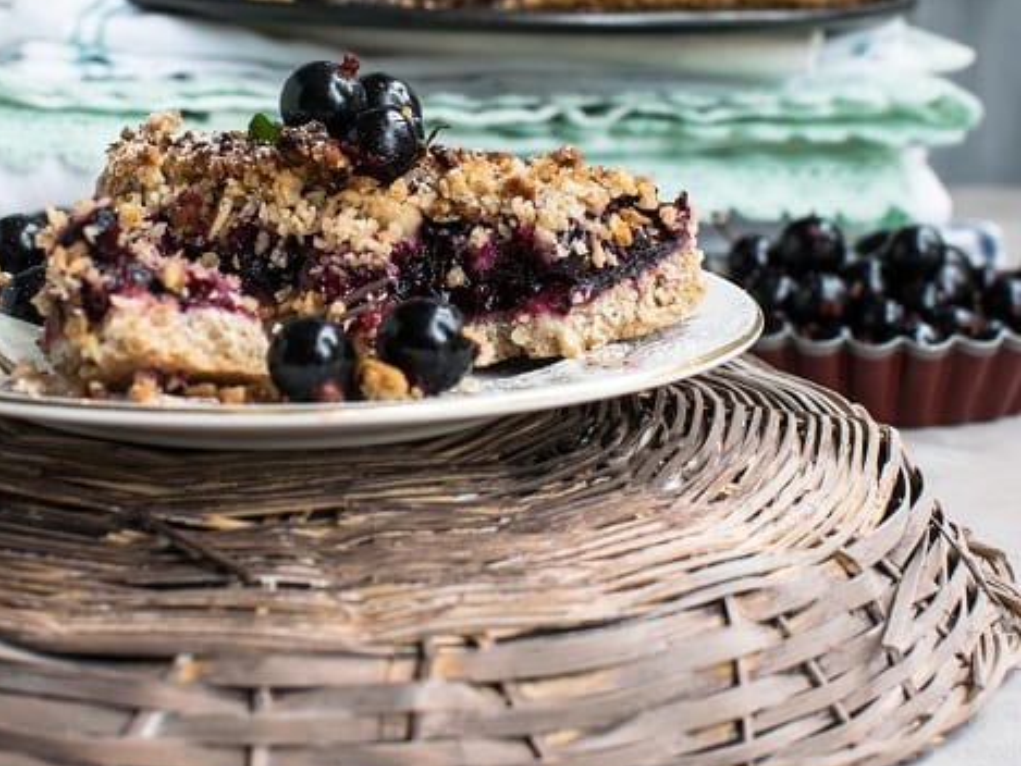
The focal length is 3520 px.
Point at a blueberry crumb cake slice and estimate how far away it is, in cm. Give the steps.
Pixel: (347, 253)
Edges: (46, 266), (693, 240)
Size in pixels = √((693 − 46)² + (266 − 240)²) = 648 px
Real size ≈ 11.0 cm
Distance = focal length × real size / size in pixels = 3520 × 11.0 / 648 = 59.8 cm
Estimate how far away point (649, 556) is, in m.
0.556
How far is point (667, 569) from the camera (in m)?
0.553
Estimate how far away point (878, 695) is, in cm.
55.7
